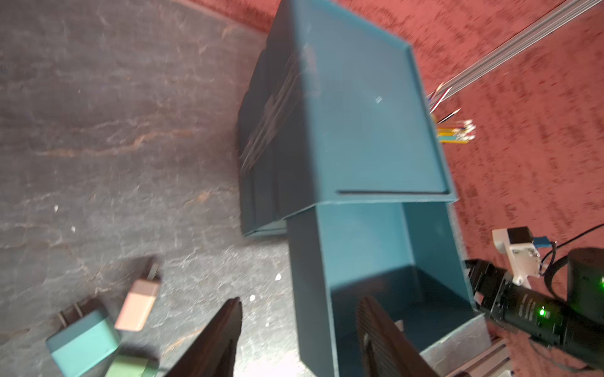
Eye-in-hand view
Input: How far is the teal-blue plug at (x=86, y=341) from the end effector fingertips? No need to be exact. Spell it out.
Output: Twenty-six centimetres.
